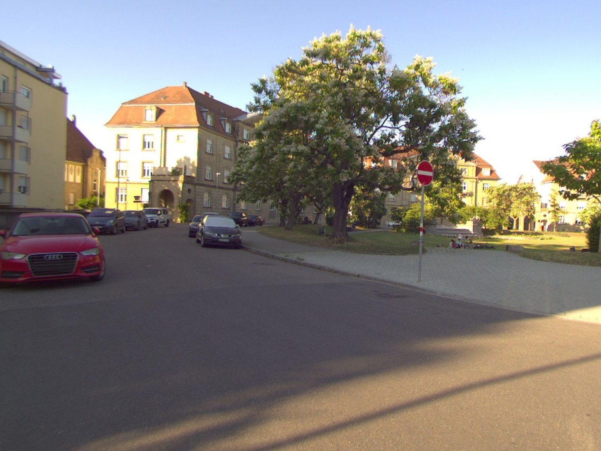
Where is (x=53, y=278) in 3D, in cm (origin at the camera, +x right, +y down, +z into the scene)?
(-483, 100, 832)

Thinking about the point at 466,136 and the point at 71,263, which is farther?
the point at 466,136

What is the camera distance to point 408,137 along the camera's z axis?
1952cm

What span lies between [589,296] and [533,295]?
4.10 feet

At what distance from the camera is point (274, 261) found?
13555 millimetres

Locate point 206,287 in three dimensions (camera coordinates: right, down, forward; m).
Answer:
(-1.83, 1.17, 8.07)

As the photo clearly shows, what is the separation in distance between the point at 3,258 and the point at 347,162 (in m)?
12.2

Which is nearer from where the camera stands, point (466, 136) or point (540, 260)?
point (540, 260)

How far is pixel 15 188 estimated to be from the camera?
3919cm

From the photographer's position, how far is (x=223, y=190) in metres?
68.5

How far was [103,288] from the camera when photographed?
8.01m

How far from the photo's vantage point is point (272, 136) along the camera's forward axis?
20.1 m

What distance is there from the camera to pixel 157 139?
2447 inches

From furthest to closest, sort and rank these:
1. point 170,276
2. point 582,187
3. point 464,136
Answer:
1. point 582,187
2. point 464,136
3. point 170,276

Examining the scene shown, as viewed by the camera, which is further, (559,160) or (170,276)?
(559,160)

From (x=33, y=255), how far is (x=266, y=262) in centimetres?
652

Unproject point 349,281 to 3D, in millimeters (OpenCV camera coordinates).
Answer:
(1181, 1285, 9513)

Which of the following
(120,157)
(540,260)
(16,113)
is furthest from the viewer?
(120,157)

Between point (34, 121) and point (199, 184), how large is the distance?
2355 centimetres

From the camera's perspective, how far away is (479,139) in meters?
17.5

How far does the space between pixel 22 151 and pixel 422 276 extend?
140 feet

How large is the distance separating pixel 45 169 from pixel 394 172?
3964cm

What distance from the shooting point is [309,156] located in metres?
19.3
